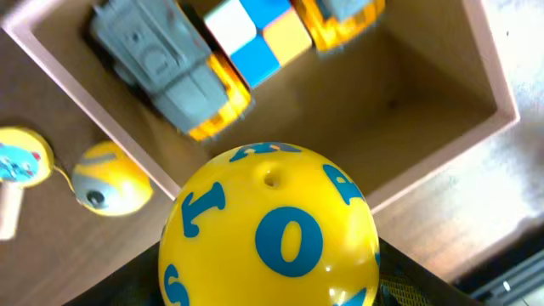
Question: Facing the camera, which way do I nudge the wooden handle so it gets nearer the ball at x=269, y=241, my right or left?
Answer: left

Question: If the gripper traveled in a straight line from the camera to each object, which trip would be longer, the wooden handle or the ball?
Answer: the wooden handle

Question: To get the ball sharp after focusing on the wooden handle, would the focus have to move closer in?
Answer: yes

Question: With x counting up from the image's left edge, would assigning the wooden handle's x to the ball by mistake give an x that is too small or too large?
Answer: too small

Question: To make the centring error on the box at x=389, y=103 worse, should the camera be rotated left or right?
Answer: left

Question: Moving sideways at a steady speed, the box at x=389, y=103 would exit the picture quickest by heading which way, left or right?
Answer: right

